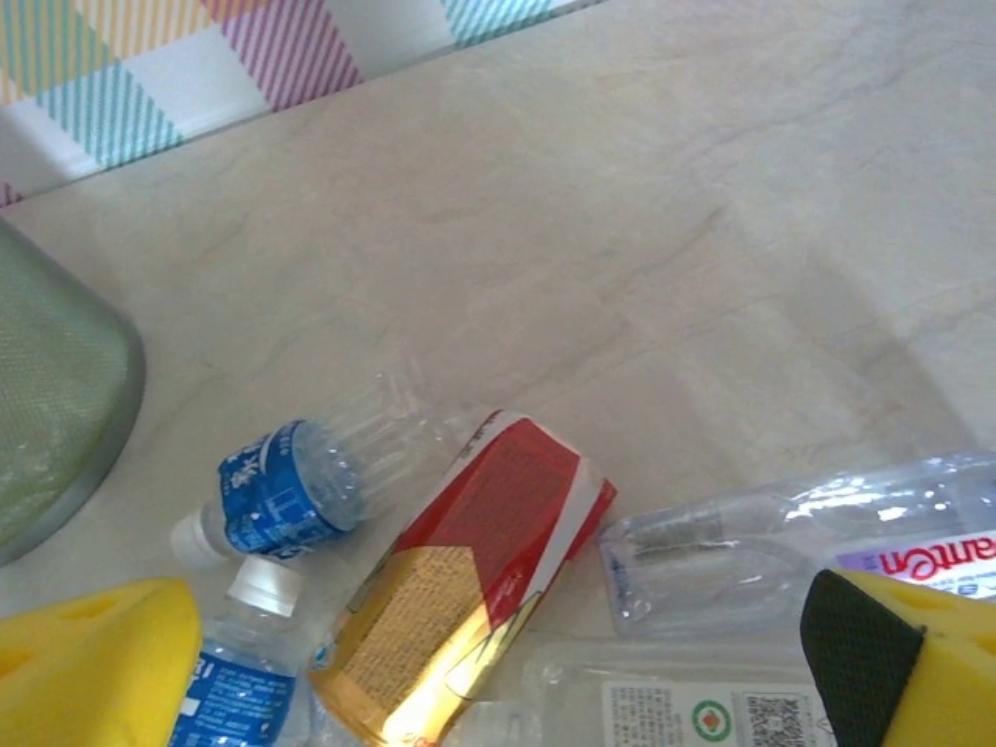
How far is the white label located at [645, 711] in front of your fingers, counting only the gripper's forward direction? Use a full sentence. The approach-axis offset between the TCP and the white label located at [645, 711] is 7.1 cm.
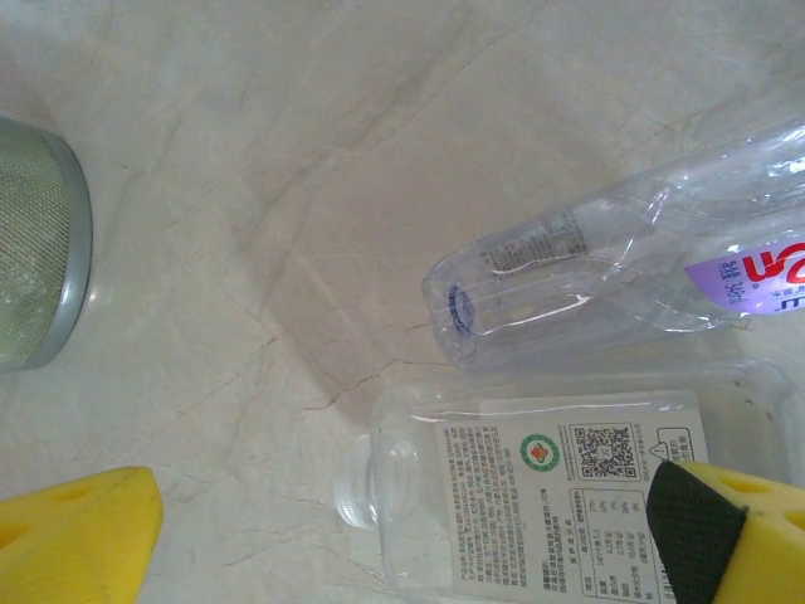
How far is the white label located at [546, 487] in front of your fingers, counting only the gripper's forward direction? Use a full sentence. The approach-axis offset between the TCP and the white label located at [546, 487] is 4.9 cm.
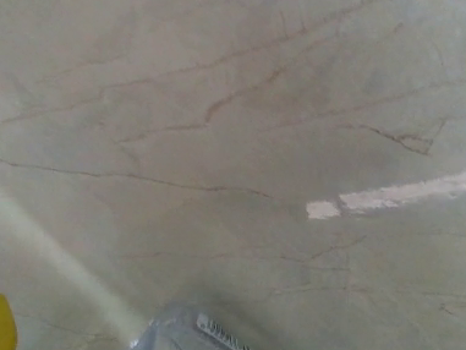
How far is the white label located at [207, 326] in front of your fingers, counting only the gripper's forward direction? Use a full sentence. The approach-axis offset between the TCP and the white label located at [207, 326] is 5.5 cm.
